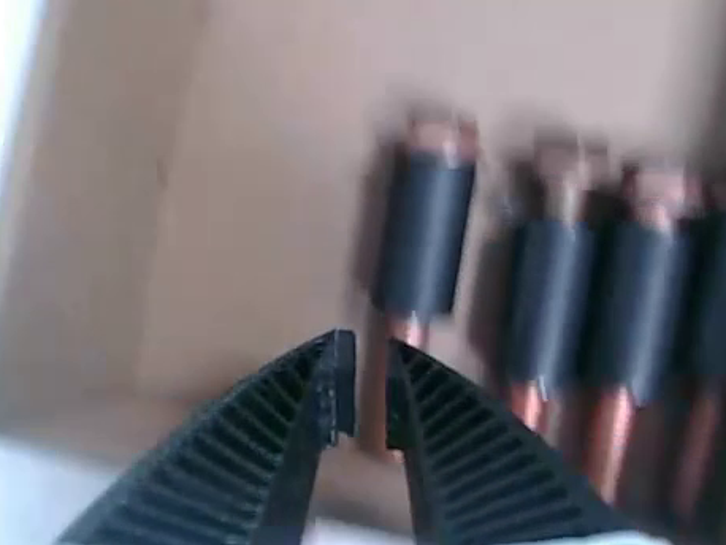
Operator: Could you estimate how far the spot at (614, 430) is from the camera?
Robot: 14.5 centimeters.
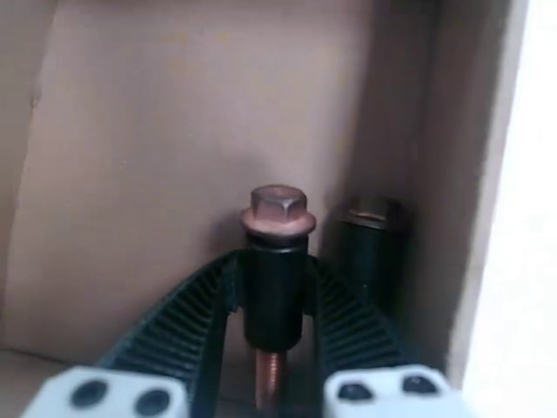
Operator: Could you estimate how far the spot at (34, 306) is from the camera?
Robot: 15.9 centimeters.
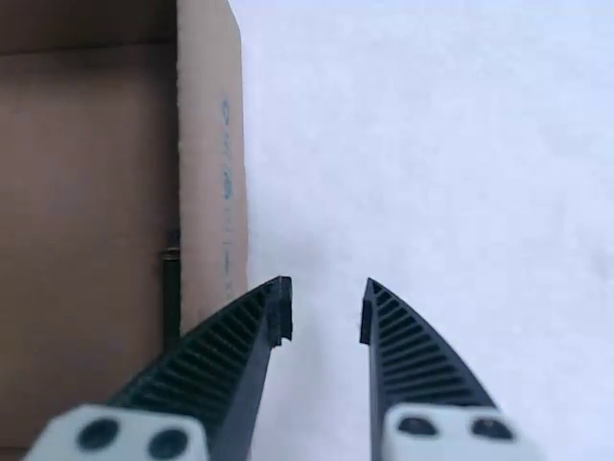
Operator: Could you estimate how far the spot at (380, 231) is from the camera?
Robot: 14.6 centimeters.
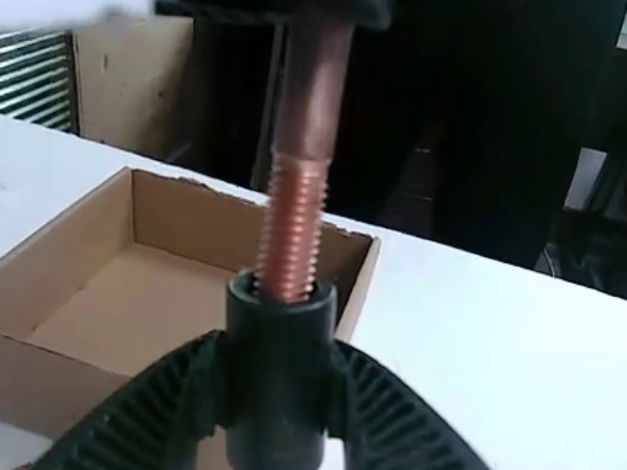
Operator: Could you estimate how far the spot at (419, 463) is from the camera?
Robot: 9.4 centimeters.
